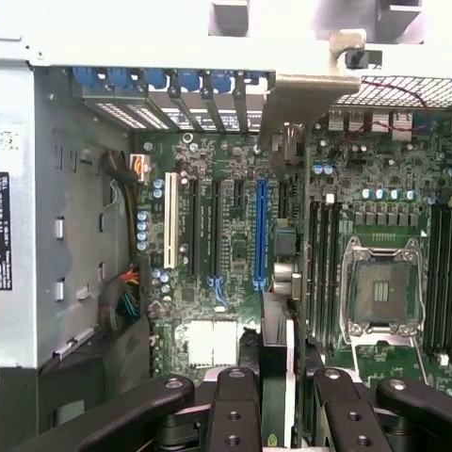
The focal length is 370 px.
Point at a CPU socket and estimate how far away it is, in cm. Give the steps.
Position in the image: (380, 278)
Opposite edges: (380, 341), (383, 248)
Size in pixels = √((383 − 380)² + (341 − 248)²) = 93 px
Real size ≈ 8.7 cm
Distance = focal length × real size / size in pixels = 370 × 8.7 / 93 = 34.6 cm
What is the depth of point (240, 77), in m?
0.230
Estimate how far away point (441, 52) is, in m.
0.190
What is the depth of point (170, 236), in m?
0.334
